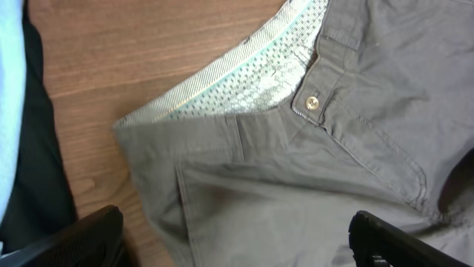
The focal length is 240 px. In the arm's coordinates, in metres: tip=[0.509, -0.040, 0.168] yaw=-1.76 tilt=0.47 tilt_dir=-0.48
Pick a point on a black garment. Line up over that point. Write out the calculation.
Black garment: at (40, 213)
Where the gripper would land: (214, 164)
Error right in the image ≈ -0.166 m
Error up in the image ≈ -0.045 m
Image right, in the arm's axes = (cos(yaw), sin(yaw)) = (cos(-1.76), sin(-1.76)) = (-0.188, -0.982)
Image up, in the arm's axes = (-sin(yaw), cos(yaw)) = (0.982, -0.188)
Move = error right × image right + error up × image up = -0.166 × (-0.188, -0.982) + (-0.045) × (0.982, -0.188) = (-0.013, 0.171) m
Goal = tip + move = (0.509, -0.040) + (-0.013, 0.171) = (0.496, 0.131) m
Distance to move = √((-0.013)² + 0.171²) = 0.171 m
Lined up already (within 0.02 m)? 0.171 ≥ 0.02, so no
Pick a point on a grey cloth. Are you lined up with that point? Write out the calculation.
Grey cloth: at (255, 181)
Where the gripper would land: (214, 164)
Error right in the image ≈ 0.047 m
Error up in the image ≈ -0.021 m
Image right, in the arm's axes = (cos(yaw), sin(yaw)) = (cos(-1.76), sin(-1.76)) = (-0.188, -0.982)
Image up, in the arm's axes = (-sin(yaw), cos(yaw)) = (0.982, -0.188)
Move = error right × image right + error up × image up = 0.047 × (-0.188, -0.982) + (-0.021) × (0.982, -0.188) = (-0.029, -0.042) m
Goal = tip + move = (0.509, -0.040) + (-0.029, -0.042) = (0.480, -0.082) m
Distance to move = √((-0.029)² + (-0.042)²) = 0.051 m
Lined up (within 0.02 m)? 0.051 ≥ 0.02, so no
